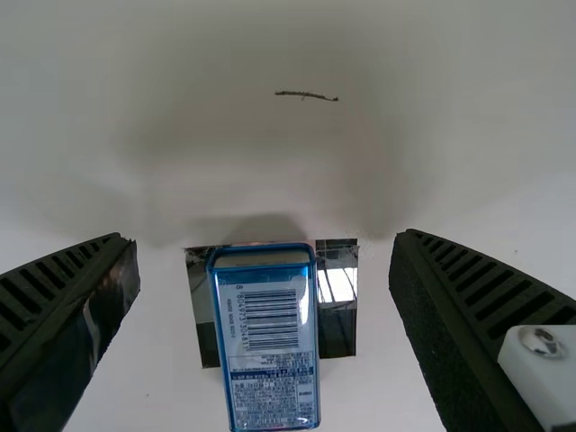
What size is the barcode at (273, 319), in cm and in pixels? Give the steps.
Actual span ≈ 1.8 cm
Edges: (246, 321), (297, 318)
Span in pixels = √((297 - 246)² + (321 - 318)²) = 51 px
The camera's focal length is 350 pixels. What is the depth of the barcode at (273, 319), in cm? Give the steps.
Depth = focal length · actual span / span in pixels = 350 · 1.8 / 51 = 12.4 cm
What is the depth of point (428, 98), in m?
0.126
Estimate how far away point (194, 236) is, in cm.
13.9
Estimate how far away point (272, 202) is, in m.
0.136
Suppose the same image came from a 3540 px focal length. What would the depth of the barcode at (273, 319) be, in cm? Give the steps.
Depth = focal length · actual span / span in pixels = 3540 · 1.8 / 51 = 124.9 cm
